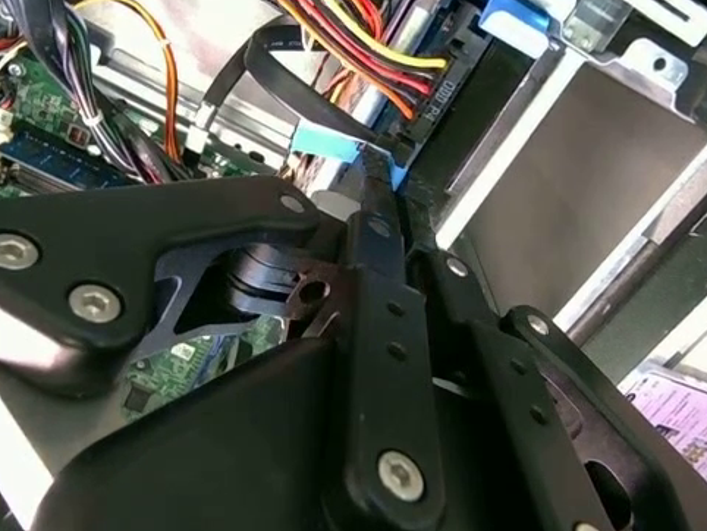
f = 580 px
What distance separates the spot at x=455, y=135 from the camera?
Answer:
Close to 0.158 m.
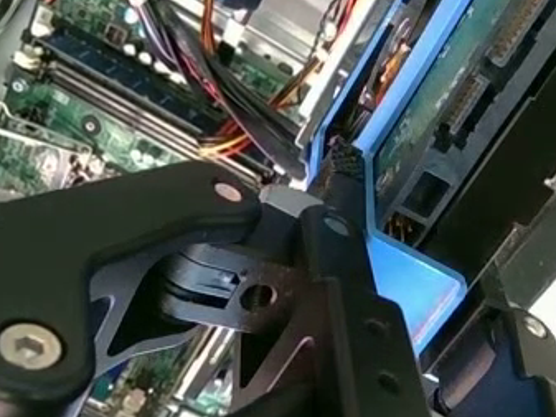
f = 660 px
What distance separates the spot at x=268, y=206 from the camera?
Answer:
Close to 0.119 m.
